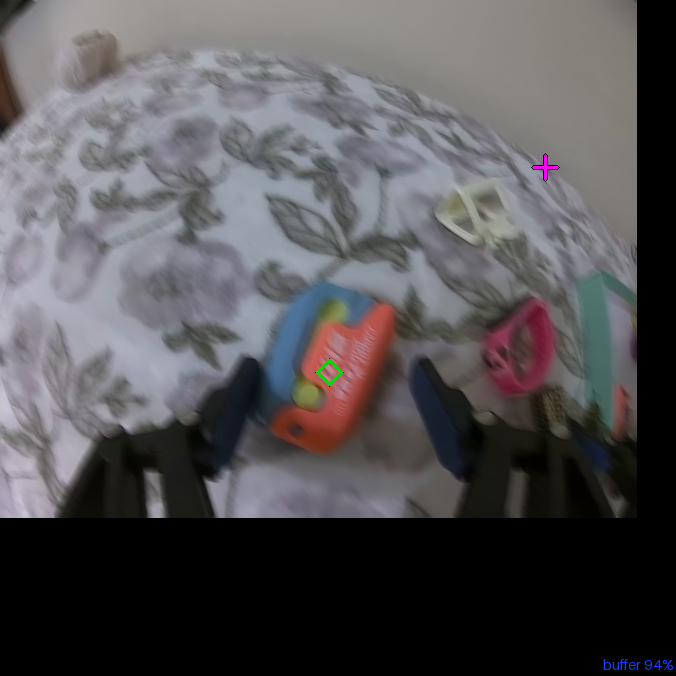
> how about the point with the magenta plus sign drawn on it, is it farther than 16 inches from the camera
No
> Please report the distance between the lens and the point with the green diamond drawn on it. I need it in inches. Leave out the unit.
3.9
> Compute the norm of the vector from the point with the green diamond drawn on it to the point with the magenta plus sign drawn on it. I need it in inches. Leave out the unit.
14.0
